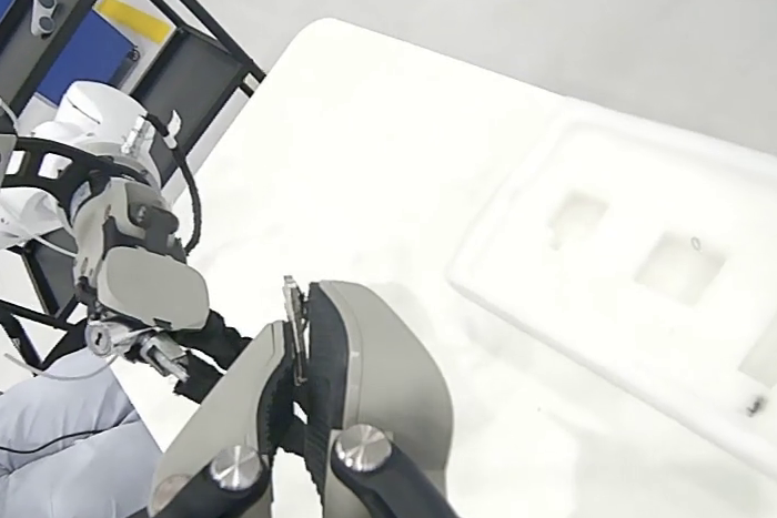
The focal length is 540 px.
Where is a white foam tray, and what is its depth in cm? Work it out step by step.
Position in the image: (745, 291)
Edge pixels: (626, 389), (764, 155)
Size in pixels = √((764 - 626)² + (389 - 155)²) = 272 px
True size ≈ 20.6 cm
Depth = focal length · true size / size in pixels = 540 · 20.6 / 272 = 40.9 cm
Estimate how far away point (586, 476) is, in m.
0.425
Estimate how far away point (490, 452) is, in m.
0.471
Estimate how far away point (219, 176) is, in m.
0.784
